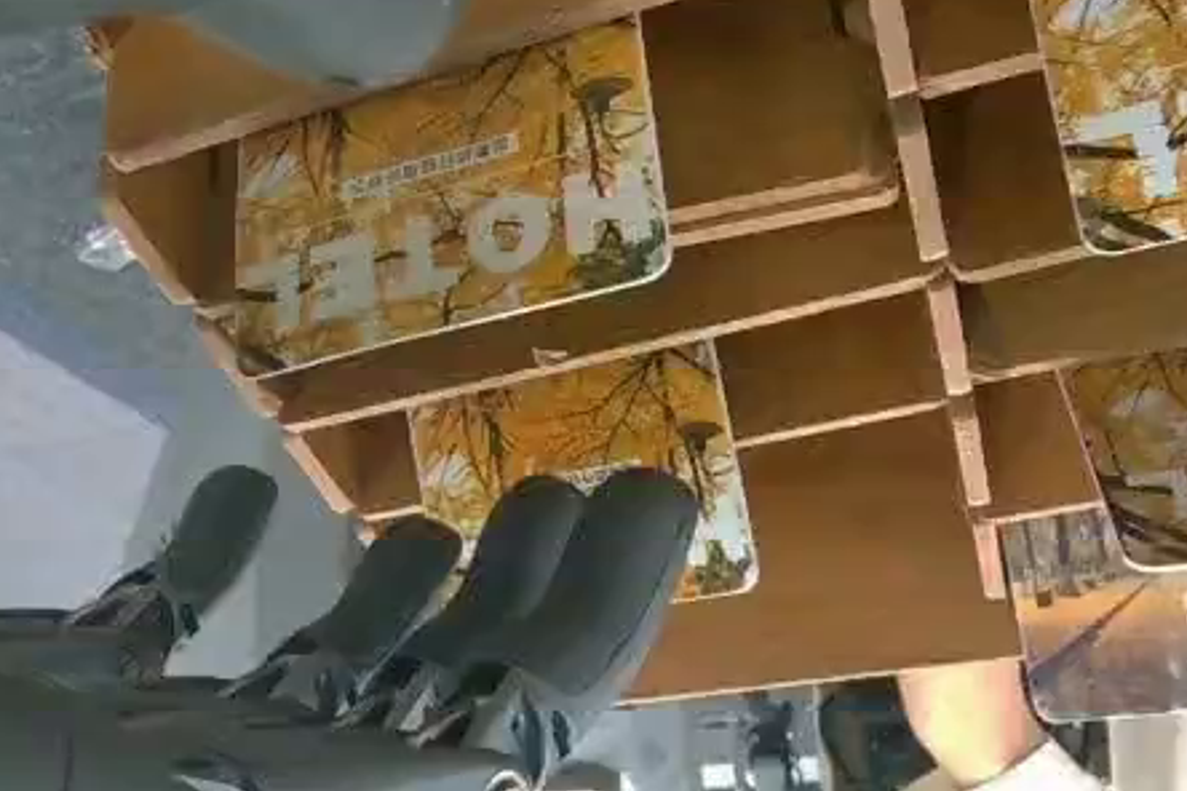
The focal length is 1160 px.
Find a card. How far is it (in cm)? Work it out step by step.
Pixel: (450, 207)
Edges: (235, 247), (656, 146)
Apparent span = √((656 - 235)² + (247 - 146)²) = 433 px
Actual span ≈ 5.5 cm
Depth = focal length × actual span / apparent span = 1160 × 5.5 / 433 = 14.7 cm
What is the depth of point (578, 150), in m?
0.134
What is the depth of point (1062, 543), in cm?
19.9
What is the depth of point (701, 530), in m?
0.191
